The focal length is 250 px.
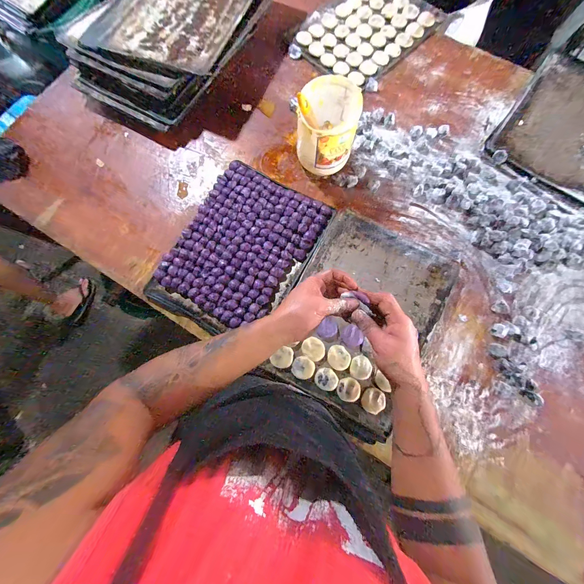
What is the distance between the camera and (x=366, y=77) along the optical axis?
0.763 m

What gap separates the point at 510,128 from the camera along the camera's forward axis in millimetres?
735

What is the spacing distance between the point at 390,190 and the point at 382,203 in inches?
1.56

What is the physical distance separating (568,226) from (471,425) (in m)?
0.572

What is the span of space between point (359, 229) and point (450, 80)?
0.650m

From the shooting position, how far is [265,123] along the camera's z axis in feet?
2.526

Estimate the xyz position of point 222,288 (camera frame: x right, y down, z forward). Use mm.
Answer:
(-174, -10, 632)

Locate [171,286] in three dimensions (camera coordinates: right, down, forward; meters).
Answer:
(-0.302, -0.014, 0.630)

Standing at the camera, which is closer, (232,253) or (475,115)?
(232,253)

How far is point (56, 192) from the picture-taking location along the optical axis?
81.6 cm

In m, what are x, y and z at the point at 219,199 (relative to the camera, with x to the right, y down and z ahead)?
(-0.198, -0.251, 0.688)

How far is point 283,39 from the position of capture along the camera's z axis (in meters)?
0.802

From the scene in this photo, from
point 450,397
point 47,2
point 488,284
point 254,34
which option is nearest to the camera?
point 450,397

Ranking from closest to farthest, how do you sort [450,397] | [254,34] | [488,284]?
[450,397], [488,284], [254,34]

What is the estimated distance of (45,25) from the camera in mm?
1223

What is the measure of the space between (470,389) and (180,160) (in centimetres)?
98.1

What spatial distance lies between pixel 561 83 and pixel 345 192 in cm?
77.4

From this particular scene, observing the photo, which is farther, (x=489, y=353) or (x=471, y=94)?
(x=471, y=94)

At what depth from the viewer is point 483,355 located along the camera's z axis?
625mm

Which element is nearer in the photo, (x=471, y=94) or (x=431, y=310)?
(x=431, y=310)

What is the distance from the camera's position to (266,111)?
0.771 metres

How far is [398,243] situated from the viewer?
2.124 feet

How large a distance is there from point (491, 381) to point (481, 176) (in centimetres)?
54.3
